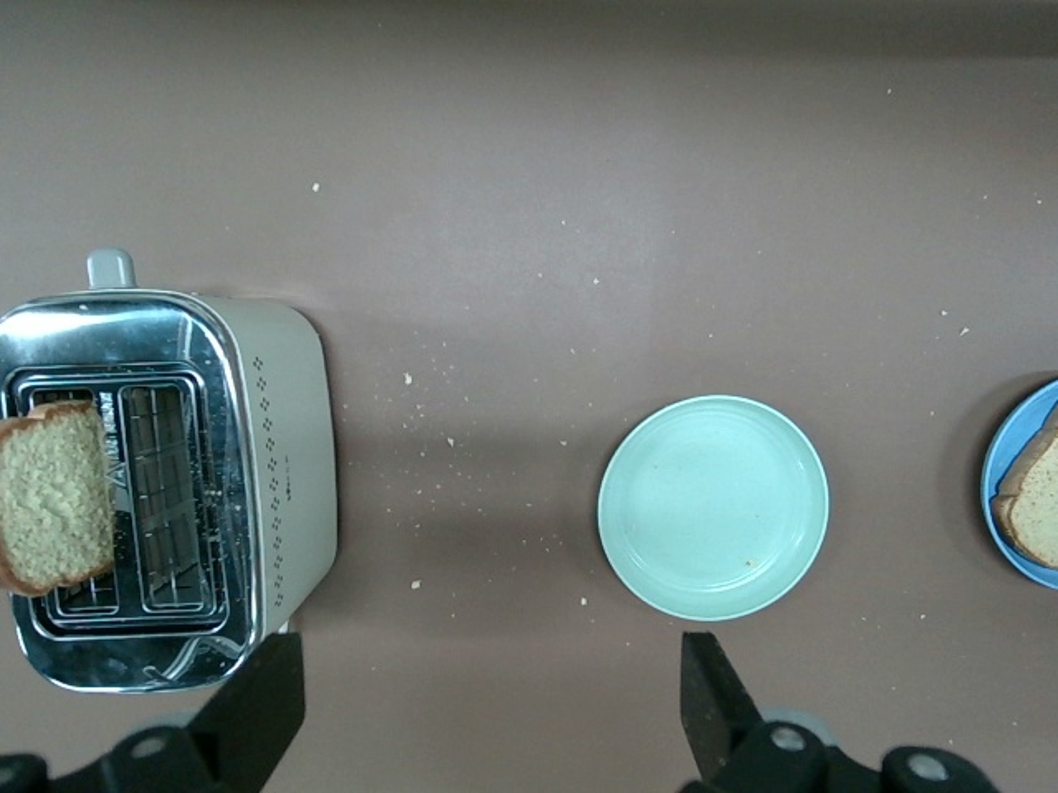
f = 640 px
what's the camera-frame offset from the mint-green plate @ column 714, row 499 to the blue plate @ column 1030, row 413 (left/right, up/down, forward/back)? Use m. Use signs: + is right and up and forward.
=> (0.270, 0.076, -0.015)
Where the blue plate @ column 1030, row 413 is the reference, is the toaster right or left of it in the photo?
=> left
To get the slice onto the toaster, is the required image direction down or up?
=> up
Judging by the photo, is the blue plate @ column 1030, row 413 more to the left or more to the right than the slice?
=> right
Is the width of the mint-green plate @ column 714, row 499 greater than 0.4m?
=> no
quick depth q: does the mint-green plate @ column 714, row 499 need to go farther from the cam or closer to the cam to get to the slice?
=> closer
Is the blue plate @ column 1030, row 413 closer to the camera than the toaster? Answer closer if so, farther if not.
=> farther
